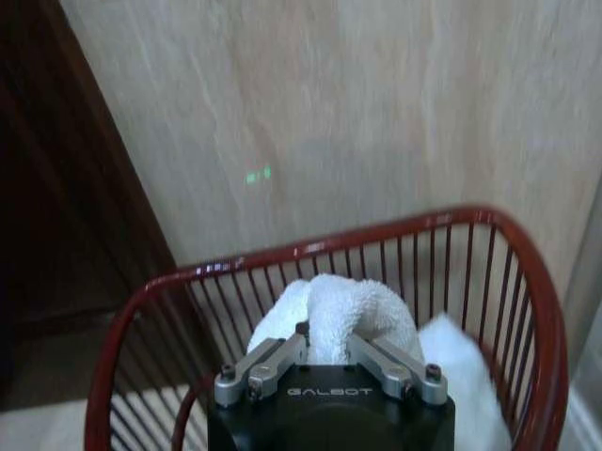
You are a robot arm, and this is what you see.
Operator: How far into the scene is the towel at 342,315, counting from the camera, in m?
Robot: 0.162
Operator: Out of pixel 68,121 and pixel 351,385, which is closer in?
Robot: pixel 351,385
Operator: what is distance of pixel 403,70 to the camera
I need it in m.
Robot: 0.285
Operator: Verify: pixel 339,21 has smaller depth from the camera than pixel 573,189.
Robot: Yes
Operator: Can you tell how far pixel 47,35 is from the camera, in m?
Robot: 0.266
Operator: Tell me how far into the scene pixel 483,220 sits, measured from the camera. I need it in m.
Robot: 0.292
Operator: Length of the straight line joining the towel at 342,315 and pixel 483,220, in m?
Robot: 0.205
